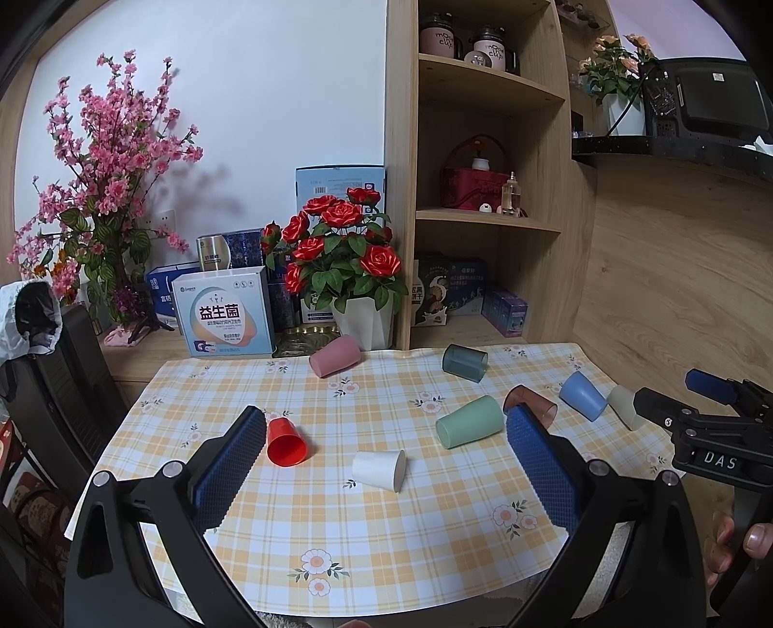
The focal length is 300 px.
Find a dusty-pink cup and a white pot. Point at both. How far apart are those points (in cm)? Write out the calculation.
Dusty-pink cup: pixel (339, 354), depth ≈ 65.9 cm
White pot: pixel (368, 325), depth ≈ 70.9 cm
Offset in the image plane ≈ 8.9 cm
Depth offset = 70.9 - 65.9 = 5.0 cm
Total distance = √(offset in the image plane² + depth offset²) = √(8.9² + 5.0²) = 10.2 cm
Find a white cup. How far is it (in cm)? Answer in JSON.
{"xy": [382, 469], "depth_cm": 37.0}
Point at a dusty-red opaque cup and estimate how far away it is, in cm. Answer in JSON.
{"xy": [285, 450], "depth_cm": 44.2}
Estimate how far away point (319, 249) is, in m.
0.552
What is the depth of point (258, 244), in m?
0.771
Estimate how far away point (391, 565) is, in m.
0.278
